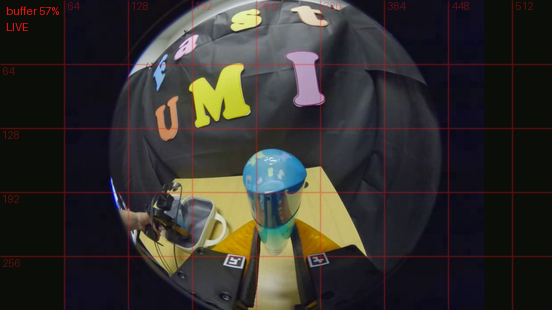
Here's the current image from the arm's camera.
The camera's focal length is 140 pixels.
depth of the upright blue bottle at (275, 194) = 66 mm
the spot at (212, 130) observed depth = 727 mm
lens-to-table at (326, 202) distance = 554 mm
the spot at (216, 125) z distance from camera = 720 mm
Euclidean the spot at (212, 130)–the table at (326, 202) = 707 mm
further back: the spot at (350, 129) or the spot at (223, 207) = the spot at (350, 129)
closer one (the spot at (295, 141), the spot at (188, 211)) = the spot at (188, 211)
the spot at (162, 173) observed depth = 804 mm
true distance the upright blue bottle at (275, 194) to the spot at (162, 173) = 1120 mm
